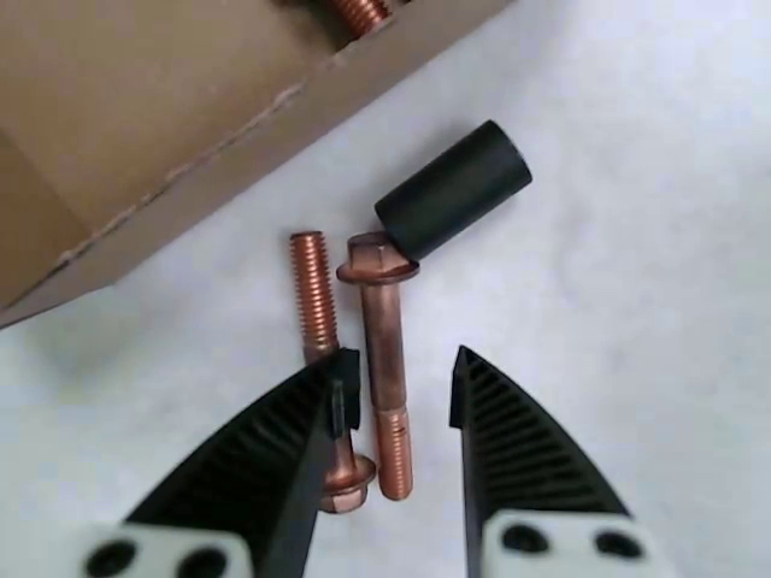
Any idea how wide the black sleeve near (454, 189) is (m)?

0.018 m, roughly.

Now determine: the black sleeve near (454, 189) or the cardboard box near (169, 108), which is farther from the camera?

The cardboard box is further.

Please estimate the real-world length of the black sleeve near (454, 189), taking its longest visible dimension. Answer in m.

I'd say 0.036 m.

